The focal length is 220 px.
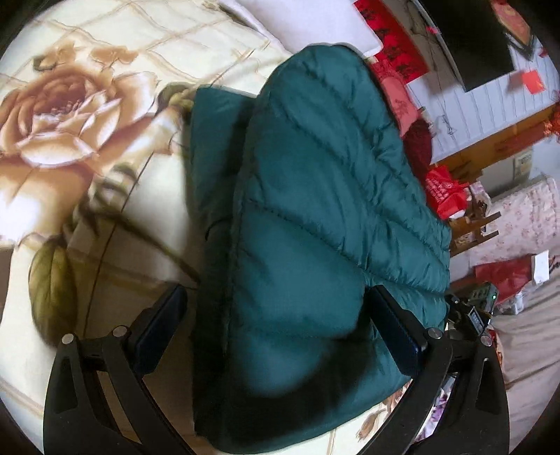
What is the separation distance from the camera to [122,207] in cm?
11.1

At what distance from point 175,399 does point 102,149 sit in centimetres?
17.7

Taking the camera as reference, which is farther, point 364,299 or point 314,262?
point 364,299

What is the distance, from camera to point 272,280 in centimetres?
7.2

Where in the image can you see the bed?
(116, 52)

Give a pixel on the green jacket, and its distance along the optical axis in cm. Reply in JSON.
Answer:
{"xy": [315, 217], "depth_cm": 8.5}

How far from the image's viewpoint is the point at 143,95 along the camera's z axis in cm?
14.2

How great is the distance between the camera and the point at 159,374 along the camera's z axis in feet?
0.307

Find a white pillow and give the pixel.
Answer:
[315, 21]

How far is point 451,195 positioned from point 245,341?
1540mm

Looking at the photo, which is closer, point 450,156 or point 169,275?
point 169,275

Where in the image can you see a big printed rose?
[56,116]

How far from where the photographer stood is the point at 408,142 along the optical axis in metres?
0.913

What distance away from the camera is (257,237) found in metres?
0.073

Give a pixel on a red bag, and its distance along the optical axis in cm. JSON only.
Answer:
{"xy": [445, 193], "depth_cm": 109.0}

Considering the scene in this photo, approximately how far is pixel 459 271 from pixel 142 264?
2193 mm

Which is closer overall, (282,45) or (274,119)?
(274,119)

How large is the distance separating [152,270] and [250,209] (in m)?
0.086

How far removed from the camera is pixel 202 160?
11.7 centimetres

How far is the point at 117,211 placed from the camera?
0.107m

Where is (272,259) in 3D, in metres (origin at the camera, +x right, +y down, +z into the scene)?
(-0.002, 0.010, 0.073)

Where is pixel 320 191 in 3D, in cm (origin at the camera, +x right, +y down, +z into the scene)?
(1.8, -1.5, 8.6)
